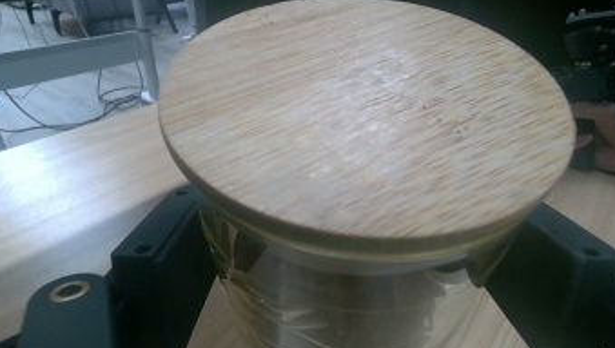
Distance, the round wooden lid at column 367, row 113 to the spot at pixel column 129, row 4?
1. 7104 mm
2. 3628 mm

2.

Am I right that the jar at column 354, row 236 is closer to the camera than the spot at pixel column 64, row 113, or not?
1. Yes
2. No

1.

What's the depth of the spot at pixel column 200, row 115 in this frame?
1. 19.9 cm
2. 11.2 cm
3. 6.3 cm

3.

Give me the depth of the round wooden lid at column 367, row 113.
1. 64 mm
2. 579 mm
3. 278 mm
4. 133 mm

1.

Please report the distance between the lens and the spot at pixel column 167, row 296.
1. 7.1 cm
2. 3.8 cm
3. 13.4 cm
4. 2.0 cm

1.

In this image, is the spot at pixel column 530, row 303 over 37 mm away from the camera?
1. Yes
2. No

1.

